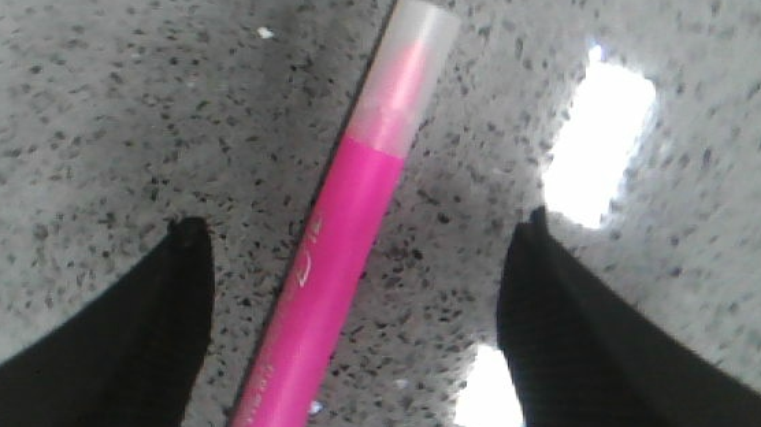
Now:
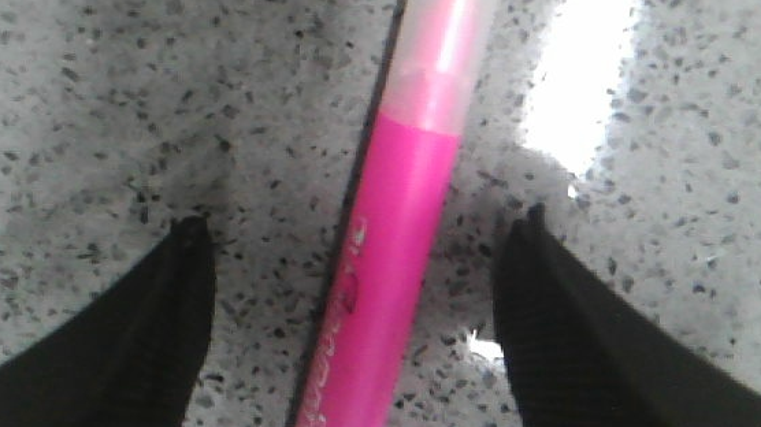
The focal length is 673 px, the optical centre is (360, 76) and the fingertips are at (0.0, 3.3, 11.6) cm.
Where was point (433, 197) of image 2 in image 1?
[376, 205]
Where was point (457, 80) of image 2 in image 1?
[405, 116]
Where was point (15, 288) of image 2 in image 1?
[45, 241]
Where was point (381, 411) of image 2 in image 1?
[318, 372]
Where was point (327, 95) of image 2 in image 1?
[308, 117]
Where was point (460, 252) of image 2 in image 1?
[397, 253]
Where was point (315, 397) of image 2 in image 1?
[267, 352]
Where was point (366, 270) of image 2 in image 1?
[318, 258]
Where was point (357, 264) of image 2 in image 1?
[313, 252]
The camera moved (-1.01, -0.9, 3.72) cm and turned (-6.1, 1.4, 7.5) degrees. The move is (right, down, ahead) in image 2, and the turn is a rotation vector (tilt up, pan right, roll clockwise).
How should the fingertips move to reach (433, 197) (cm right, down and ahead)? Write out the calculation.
Same point in image 1: (376, 205)
Lens distortion: small
Corrected for the turn = (376, 205) rotated by (6.1, -1.4, -7.5) degrees = (371, 130)
Shift in y = 130 - 197 = -67 px
Pixels from centre = 130 - 76 = 54 px
Depth = (focal length * move down - pixels from centre * move ahead) / shift = (673 * (-0.9) - 54 * 3.72) / (-67) = (-605.7 - 200.88) / (-67) = -806.58 / (-67) = 12.0 cm
Right of the camera = (x - centre x) * depth / focal length = (433 - 360) * 12.0 / 673 = 1.3 cm
Down from the camera = (y - centre y) * depth / focal length = (197 - 76) * 12.0 / 673 = 2.2 cm
From the fingertips = (right, down, depth) - fingertips = (1.3, 2.2, 12.0) - (0.0, 3.3, 11.6) = (1.3, -1.1, 0.4) cm
Would the fingertips close on that exact spot? maybe
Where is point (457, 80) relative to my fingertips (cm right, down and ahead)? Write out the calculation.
Same point in image 1: (405, 116)
Lens distortion: small
Corrected for the turn = (405, 116) rotated by (6.1, -1.4, -7.5) degrees = (389, 39)
Shift in x = 389 - 457 = -68 px
Pixels from centre = 389 - 360 = 29 px
Depth = (focal length * move right - pixels from centre * move ahead) / shift = (673 * (-1.01) - 29 * 3.72) / (-68) = (-679.73 - 107.88) / (-68) = -787.61 / (-68) = 11.6 cm
Right of the camera = (x - centre x) * depth / focal length = (457 - 360) * 11.6 / 673 = 1.7 cm
Down from the camera = (y - centre y) * depth / focal length = (80 - 76) * 11.6 / 673 = 0.1 cm
From the fingertips = (right, down, depth) - fingertips = (1.7, 0.1, 11.6) - (0.0, 3.3, 11.6) = (1.7, -3.2, 0.0) cm
Would the fingertips close on that exact spot? no
